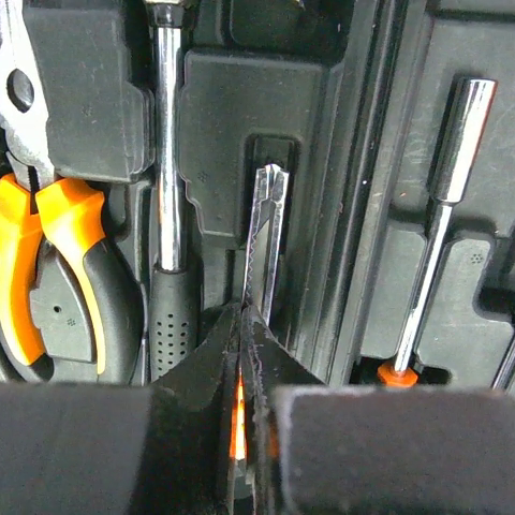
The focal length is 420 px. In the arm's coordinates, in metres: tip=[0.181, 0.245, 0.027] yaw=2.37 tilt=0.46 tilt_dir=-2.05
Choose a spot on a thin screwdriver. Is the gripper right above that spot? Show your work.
Thin screwdriver: at (472, 97)
Going straight down, the gripper lands at: (248, 294)
Error right in the image ≈ 0.062 m
Error up in the image ≈ 0.073 m
Image right, in the arm's axes = (cos(yaw), sin(yaw)) = (cos(2.37), sin(2.37)) = (-0.717, 0.697)
Image up, in the arm's axes = (-sin(yaw), cos(yaw)) = (-0.697, -0.717)
Move = error right × image right + error up × image up = 0.062 × (-0.717, 0.697) + 0.073 × (-0.697, -0.717) = (-0.095, -0.009) m
New position = tip + move = (0.181, 0.245) + (-0.095, -0.009) = (0.086, 0.236) m
Length of the move = √((-0.095)² + (-0.009)²) = 0.095 m
Lined up (within 0.02 m)? 0.095 ≥ 0.02, so no
